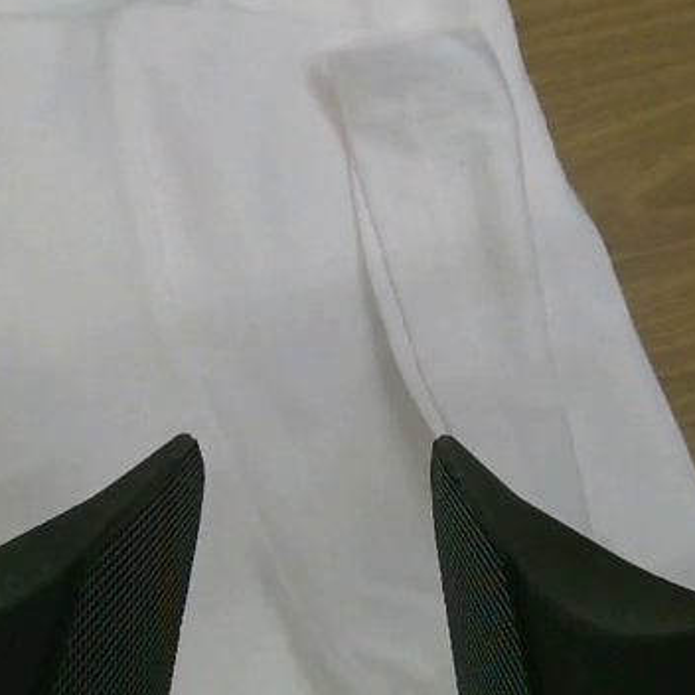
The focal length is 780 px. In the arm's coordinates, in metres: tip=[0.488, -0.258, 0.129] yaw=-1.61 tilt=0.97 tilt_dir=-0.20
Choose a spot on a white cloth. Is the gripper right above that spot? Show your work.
White cloth: at (139, 164)
Going straight down, the gripper lands at: (252, 437)
Error right in the picture ≈ -0.036 m
Error up in the picture ≈ 0.087 m
Picture right, in the arm's axes = (cos(yaw), sin(yaw)) = (cos(-1.61), sin(-1.61)) = (-0.039, -0.999)
Picture up, in the arm's axes = (-sin(yaw), cos(yaw)) = (0.999, -0.039)
Move = error right × picture right + error up × picture up = -0.036 × (-0.039, -0.999) + 0.087 × (0.999, -0.039) = (0.088, 0.033) m
New position = tip + move = (0.488, -0.258) + (0.088, 0.033) = (0.576, -0.225) m
Length of the move = √(0.088² + 0.033²) = 0.094 m
Lined up (within 0.02 m)? 0.094 ≥ 0.02, so no
